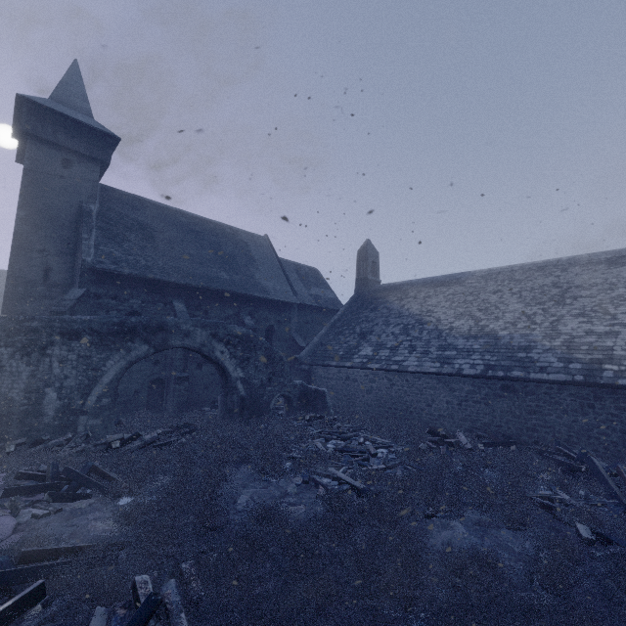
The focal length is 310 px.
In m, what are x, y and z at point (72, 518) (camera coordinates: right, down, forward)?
(-4.94, 4.24, 6.45)

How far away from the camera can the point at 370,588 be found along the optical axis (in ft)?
14.7

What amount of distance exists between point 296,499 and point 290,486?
53 cm

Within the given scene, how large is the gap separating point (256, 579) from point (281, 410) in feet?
45.0

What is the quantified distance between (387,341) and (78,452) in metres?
14.8

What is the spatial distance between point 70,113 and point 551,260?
89.3 ft

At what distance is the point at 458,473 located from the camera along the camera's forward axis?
8.71 metres

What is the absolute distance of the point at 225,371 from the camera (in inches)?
571

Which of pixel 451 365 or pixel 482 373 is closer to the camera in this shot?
pixel 482 373

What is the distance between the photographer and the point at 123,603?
13.1 ft

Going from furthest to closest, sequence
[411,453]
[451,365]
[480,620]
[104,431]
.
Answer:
[451,365] → [104,431] → [411,453] → [480,620]

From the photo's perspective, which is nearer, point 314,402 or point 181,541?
point 181,541

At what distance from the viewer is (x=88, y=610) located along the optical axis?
3.90 metres

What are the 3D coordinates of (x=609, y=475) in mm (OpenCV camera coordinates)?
(8128, 4459, 8570)

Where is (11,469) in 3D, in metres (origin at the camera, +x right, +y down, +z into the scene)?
(-8.37, 4.33, 8.68)

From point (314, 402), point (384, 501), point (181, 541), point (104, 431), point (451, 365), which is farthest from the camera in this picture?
point (314, 402)

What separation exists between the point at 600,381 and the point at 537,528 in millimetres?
6952

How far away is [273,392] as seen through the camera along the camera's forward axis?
15977mm

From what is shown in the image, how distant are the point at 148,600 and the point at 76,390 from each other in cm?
959

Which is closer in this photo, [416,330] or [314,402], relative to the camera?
[314,402]

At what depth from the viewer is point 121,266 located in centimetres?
1557

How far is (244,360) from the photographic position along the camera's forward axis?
49.4ft

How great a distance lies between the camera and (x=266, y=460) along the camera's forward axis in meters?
9.48
